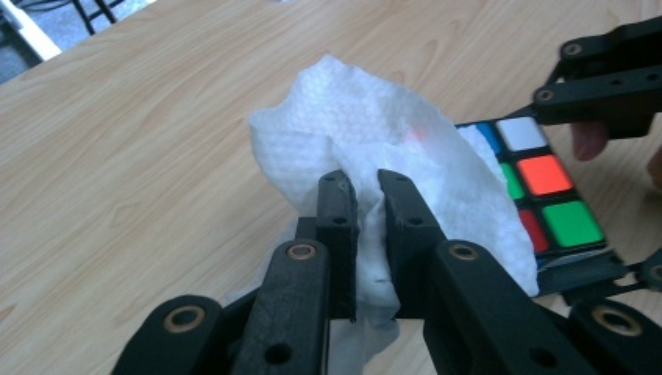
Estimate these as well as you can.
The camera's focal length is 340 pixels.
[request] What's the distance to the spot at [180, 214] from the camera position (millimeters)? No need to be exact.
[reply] Approximately 216 millimetres.
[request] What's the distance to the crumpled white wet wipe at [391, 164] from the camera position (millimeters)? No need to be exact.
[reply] Approximately 102 millimetres.
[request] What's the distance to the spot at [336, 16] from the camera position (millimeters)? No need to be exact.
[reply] Approximately 311 millimetres.
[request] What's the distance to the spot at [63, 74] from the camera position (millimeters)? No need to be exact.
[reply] Approximately 290 millimetres.
